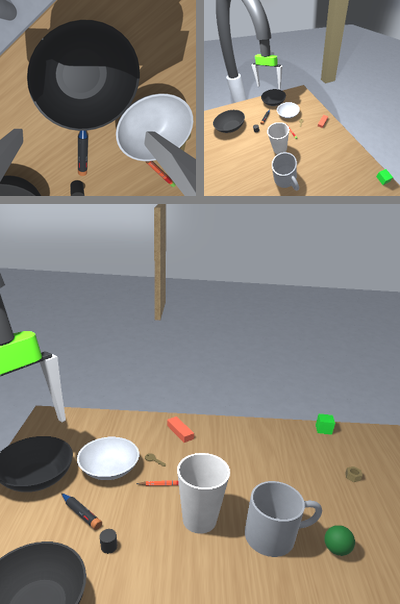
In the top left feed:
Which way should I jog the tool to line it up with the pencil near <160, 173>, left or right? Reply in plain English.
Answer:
Relative to the end effector, the pencil near <160, 173> falls on the right.
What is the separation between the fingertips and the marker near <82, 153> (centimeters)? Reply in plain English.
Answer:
Straight-line range from the fingertips to the marker near <82, 153>: 13.2 centimeters.
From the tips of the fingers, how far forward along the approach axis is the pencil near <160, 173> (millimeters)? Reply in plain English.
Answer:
Along the gripper's pointing direction, the pencil near <160, 173> lies ahead of the fingertips by 126 millimeters.
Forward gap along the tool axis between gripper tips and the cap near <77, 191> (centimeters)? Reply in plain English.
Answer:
The cap near <77, 191> lies ahead of the gripper tips, along the gripper axis, by 10.7 centimeters.
